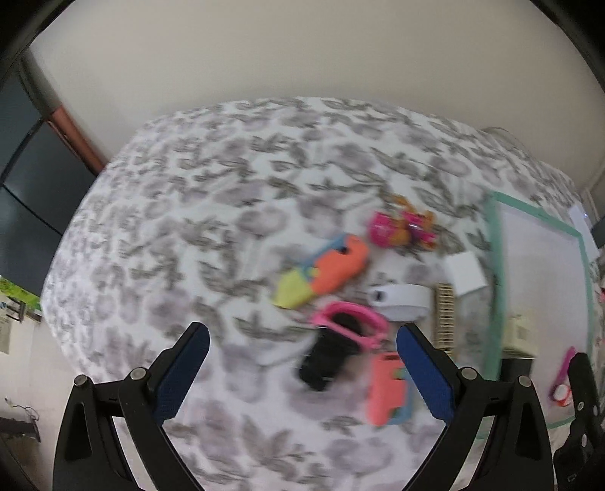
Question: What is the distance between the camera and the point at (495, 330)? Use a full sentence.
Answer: From the viewpoint of this photo, the point at (495, 330) is 17.1 cm away.

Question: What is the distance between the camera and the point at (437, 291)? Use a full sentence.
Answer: From the viewpoint of this photo, the point at (437, 291) is 20.2 cm away.

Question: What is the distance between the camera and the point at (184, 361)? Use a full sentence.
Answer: From the viewpoint of this photo, the point at (184, 361) is 8.1 cm away.

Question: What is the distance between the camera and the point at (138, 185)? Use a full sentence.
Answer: From the viewpoint of this photo, the point at (138, 185) is 39.2 cm away.

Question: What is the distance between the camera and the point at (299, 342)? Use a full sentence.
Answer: From the viewpoint of this photo, the point at (299, 342) is 22.2 cm away.

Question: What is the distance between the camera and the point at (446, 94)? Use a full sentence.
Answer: From the viewpoint of this photo, the point at (446, 94) is 30.5 cm away.

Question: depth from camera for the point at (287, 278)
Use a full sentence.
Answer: Judging by eye, the point at (287, 278) is 24.0 cm from the camera.

